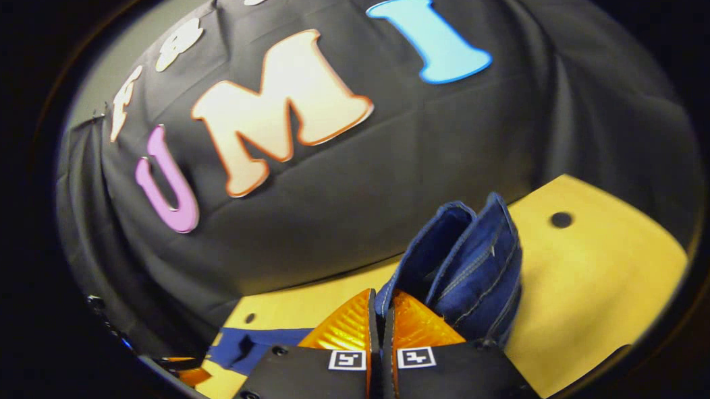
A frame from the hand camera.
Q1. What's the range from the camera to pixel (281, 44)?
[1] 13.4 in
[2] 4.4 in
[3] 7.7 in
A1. 1

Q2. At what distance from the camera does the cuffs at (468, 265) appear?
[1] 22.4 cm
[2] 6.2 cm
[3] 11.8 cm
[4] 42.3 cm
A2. 3

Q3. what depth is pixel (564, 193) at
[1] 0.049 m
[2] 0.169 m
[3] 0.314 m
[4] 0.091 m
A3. 3

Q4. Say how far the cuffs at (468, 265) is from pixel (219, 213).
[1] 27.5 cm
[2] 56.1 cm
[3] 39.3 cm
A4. 2

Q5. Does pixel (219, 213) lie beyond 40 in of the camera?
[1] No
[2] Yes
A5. 1

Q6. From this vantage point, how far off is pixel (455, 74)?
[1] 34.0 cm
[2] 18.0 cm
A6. 1

